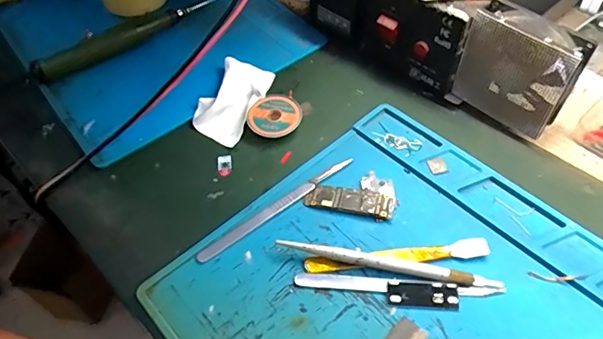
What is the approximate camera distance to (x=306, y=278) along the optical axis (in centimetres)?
30.8

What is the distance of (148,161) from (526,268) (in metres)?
0.289

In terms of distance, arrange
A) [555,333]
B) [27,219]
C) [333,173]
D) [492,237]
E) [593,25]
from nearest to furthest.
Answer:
[555,333] → [492,237] → [333,173] → [593,25] → [27,219]

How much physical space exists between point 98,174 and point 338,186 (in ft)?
0.633

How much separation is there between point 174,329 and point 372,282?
12.7cm

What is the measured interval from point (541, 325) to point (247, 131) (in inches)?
9.76

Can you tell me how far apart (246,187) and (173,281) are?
8.7 cm

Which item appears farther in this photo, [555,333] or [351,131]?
[351,131]

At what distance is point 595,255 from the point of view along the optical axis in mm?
303

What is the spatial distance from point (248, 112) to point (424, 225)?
168 mm

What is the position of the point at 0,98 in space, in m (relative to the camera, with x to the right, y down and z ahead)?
(-0.265, -0.063, 0.415)

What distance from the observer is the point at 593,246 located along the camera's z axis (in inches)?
12.11

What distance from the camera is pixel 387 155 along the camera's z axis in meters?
0.366

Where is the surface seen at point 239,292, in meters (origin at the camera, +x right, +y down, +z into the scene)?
(-0.040, 0.080, 0.306)

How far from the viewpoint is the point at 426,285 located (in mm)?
298

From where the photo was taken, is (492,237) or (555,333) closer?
(555,333)

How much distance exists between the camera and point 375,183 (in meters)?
0.351

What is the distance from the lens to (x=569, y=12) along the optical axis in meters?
0.475

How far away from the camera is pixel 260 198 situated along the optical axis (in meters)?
0.350

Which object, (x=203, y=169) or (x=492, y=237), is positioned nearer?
(x=492, y=237)

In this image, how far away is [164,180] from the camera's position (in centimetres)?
37.0

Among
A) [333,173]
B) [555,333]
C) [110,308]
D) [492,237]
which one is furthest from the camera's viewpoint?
[110,308]

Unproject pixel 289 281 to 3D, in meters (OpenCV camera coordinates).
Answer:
(-0.008, 0.073, 0.308)
